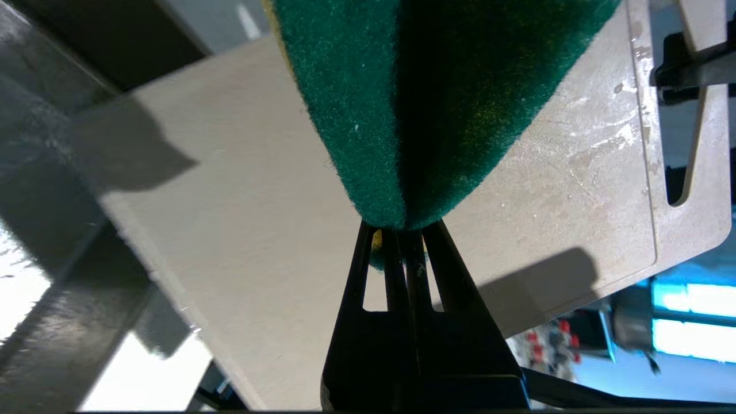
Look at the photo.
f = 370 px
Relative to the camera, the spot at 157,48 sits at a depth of 0.406 m.
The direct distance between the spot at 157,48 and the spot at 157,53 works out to 0.005 m.
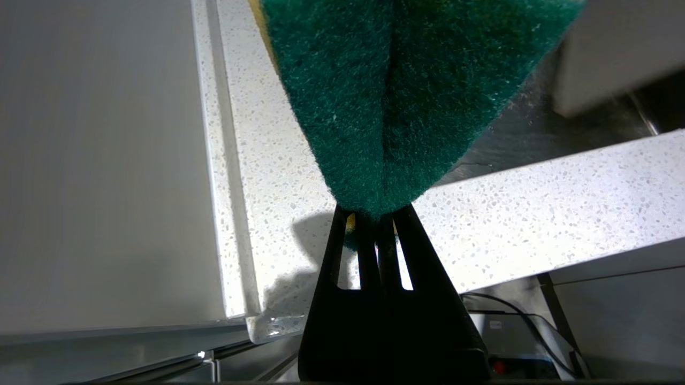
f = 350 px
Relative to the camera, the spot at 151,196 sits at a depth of 0.279 m.
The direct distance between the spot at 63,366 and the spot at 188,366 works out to 0.125 m.
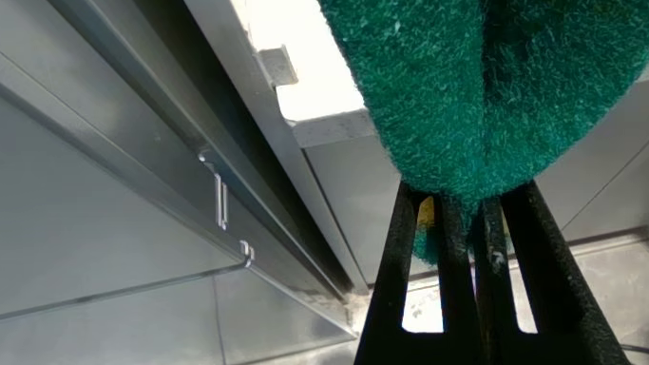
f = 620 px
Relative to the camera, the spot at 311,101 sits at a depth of 0.378 m.
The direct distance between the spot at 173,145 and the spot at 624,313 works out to 1.037 m.
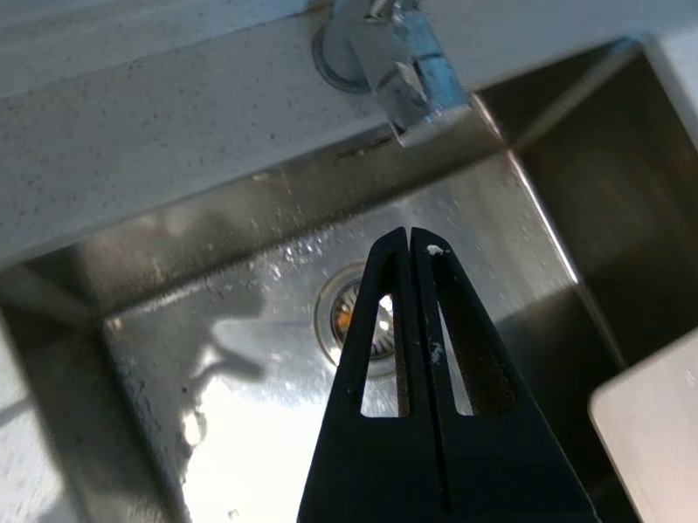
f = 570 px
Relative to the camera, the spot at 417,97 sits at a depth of 0.264 m.
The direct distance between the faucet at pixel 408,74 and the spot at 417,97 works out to 0.011 m.
